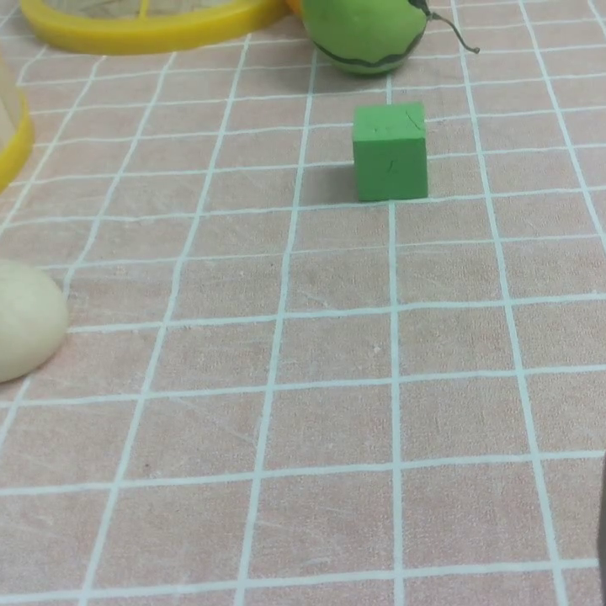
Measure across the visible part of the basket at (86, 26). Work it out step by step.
Actual size ≈ 16.2 cm
Opposite edges: (32, 27), (265, 27)
Apparent size = 265 − 32 = 233 px
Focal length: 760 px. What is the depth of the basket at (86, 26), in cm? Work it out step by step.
Depth = focal length × actual size / apparent size = 760 × 16.2 / 233 = 52.8 cm
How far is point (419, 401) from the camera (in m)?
0.287
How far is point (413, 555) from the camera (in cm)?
24.2
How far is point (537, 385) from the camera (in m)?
0.289
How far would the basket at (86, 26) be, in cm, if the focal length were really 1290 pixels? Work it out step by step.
Depth = focal length × actual size / apparent size = 1290 × 16.2 / 233 = 89.7 cm
